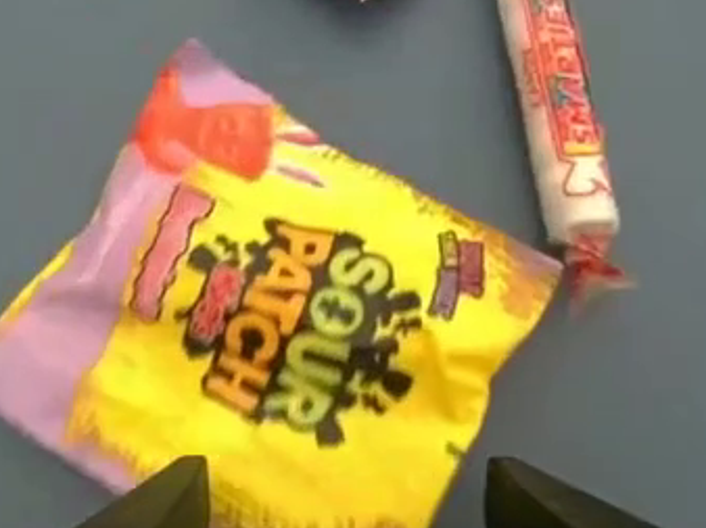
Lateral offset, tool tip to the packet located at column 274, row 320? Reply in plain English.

For the packet located at column 274, row 320: 13 mm left.

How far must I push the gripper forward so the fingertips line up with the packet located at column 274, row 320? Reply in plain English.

Approximately 15 mm.

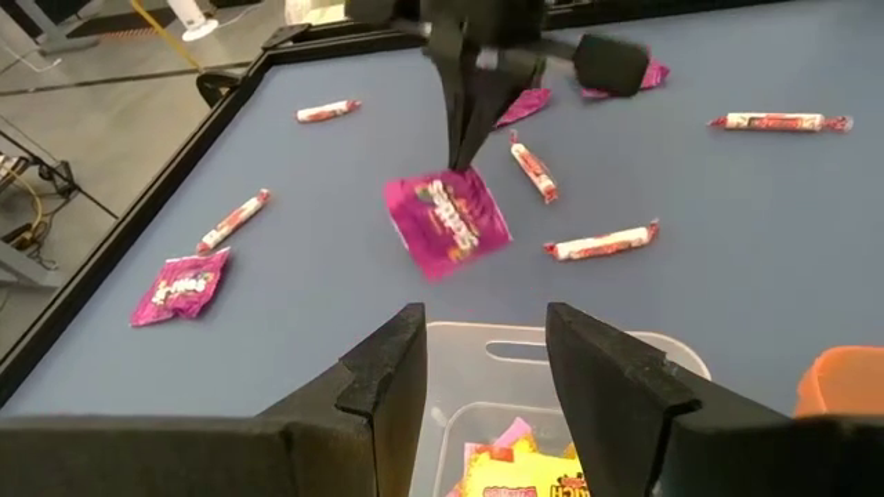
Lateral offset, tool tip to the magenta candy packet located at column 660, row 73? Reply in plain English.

For the magenta candy packet located at column 660, row 73: 194 mm right.

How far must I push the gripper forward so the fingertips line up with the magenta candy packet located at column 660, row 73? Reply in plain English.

Approximately 361 mm.

